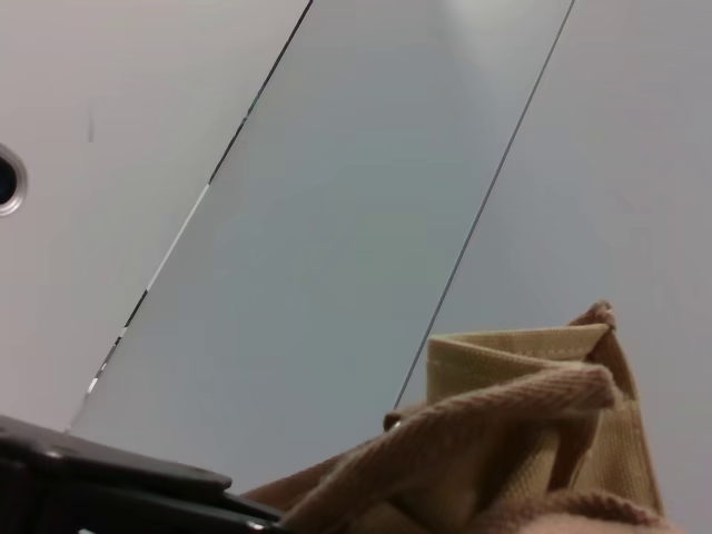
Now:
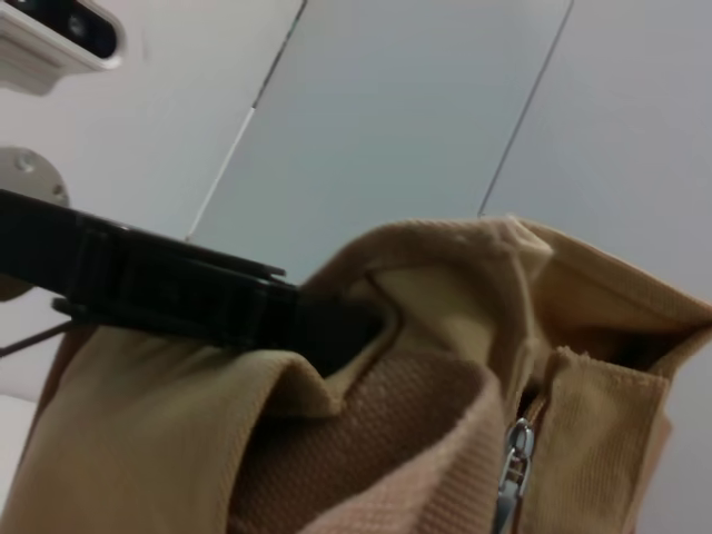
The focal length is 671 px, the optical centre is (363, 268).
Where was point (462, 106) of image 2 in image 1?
[419, 195]
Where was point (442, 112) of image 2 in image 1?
[399, 201]
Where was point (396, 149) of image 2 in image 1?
[352, 236]
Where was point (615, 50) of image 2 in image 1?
[572, 146]
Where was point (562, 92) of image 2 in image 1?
[520, 186]
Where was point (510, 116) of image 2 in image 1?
[468, 207]
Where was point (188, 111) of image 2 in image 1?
[135, 192]
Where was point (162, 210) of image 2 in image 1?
[102, 295]
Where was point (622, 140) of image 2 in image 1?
[582, 236]
